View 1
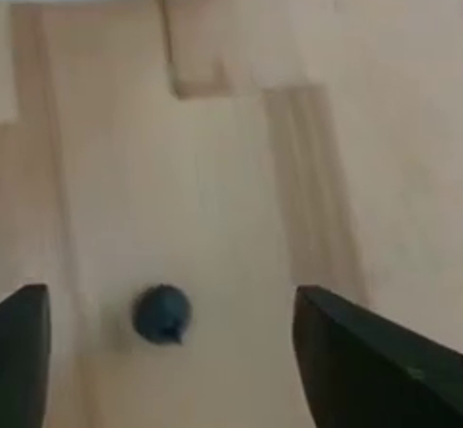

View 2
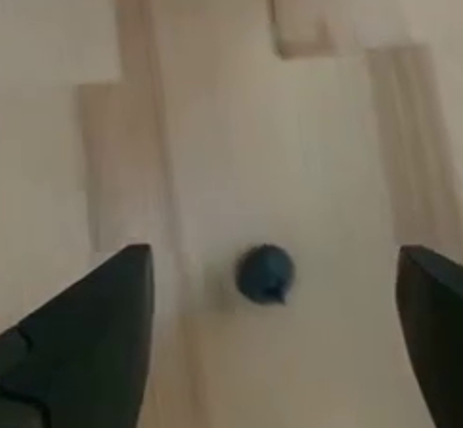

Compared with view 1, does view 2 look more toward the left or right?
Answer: left
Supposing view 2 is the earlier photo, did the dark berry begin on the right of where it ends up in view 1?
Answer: yes
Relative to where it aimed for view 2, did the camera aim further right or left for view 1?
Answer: right
